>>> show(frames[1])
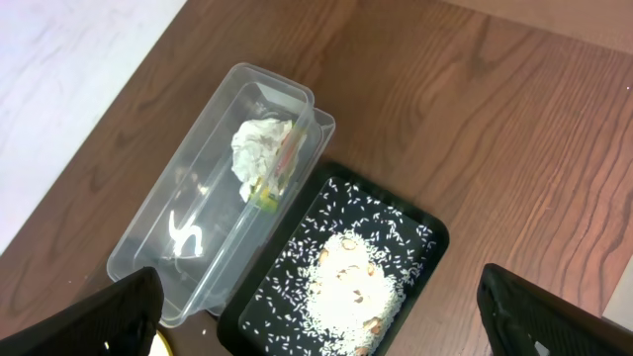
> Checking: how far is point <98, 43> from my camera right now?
553 millimeters.
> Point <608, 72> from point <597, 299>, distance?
278 millimeters.
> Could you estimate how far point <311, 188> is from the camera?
457 millimeters.
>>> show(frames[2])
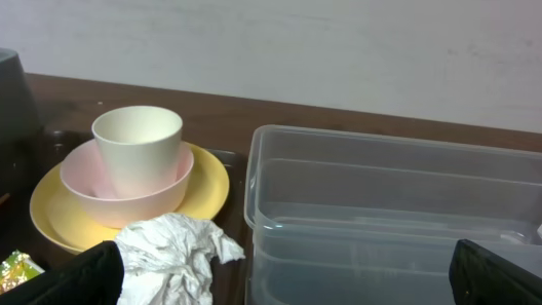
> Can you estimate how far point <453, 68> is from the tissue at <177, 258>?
543 millimeters.
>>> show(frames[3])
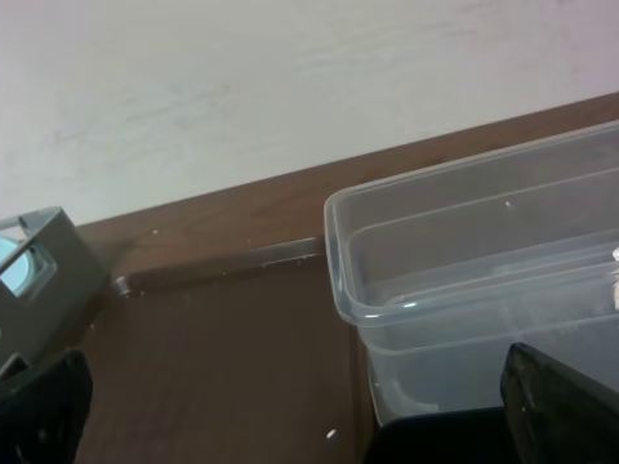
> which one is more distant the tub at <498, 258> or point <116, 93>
Point <116, 93>.
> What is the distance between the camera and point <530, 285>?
188 millimeters.
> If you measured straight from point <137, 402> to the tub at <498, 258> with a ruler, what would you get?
303 millimeters.
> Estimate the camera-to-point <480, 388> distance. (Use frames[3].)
235 millimeters.
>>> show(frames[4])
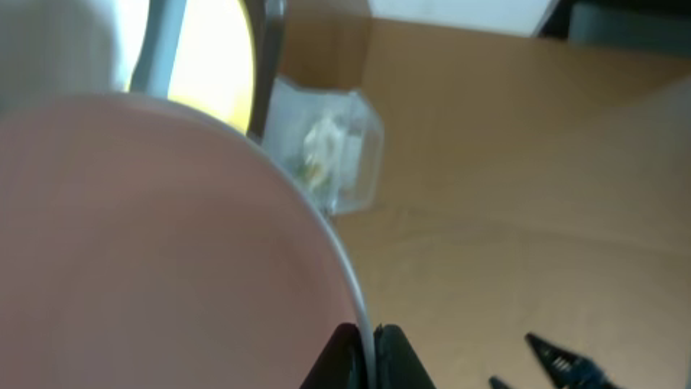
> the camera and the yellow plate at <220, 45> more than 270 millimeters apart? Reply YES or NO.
YES.
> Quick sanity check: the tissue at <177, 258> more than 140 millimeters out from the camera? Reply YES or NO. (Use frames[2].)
YES.
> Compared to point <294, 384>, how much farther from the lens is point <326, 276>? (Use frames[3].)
96 millimeters.
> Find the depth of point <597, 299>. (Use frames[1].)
342 millimeters.
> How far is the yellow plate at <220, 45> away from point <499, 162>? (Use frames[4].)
778 millimeters.
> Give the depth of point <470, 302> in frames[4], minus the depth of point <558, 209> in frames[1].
661 millimeters.
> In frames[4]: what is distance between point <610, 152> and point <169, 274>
1072 millimeters.
